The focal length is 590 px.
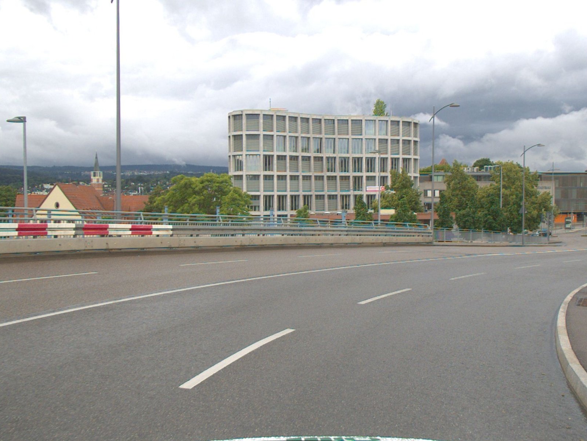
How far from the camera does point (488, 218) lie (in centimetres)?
5471

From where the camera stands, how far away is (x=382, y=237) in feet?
108

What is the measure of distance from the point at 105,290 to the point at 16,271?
3.64 m

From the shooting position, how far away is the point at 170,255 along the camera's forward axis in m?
19.6

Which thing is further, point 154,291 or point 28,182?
point 28,182

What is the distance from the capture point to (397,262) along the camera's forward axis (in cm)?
1987

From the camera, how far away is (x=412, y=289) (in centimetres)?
1326

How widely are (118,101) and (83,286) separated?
949cm

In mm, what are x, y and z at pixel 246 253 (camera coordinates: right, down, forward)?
(-1762, 1154, 22223)

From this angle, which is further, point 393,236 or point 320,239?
point 393,236

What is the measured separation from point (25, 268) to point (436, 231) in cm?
3352

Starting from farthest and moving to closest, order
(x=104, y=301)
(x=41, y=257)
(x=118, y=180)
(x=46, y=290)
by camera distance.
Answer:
(x=118, y=180) → (x=41, y=257) → (x=46, y=290) → (x=104, y=301)

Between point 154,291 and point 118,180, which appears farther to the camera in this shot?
point 118,180

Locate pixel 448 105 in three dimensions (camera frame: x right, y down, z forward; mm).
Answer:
(9952, -6993, 37735)

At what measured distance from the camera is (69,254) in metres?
16.7

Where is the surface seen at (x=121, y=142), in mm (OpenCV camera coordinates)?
(-5593, -2425, 19378)

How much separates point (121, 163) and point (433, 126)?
24370 millimetres

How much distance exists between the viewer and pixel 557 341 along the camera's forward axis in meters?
7.97

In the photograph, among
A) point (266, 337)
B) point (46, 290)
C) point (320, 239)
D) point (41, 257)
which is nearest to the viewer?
point (266, 337)

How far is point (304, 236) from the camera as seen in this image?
27.2 m

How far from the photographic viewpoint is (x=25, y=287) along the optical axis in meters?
11.0

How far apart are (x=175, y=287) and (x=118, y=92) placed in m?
9.86

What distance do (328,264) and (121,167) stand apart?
24.4 feet
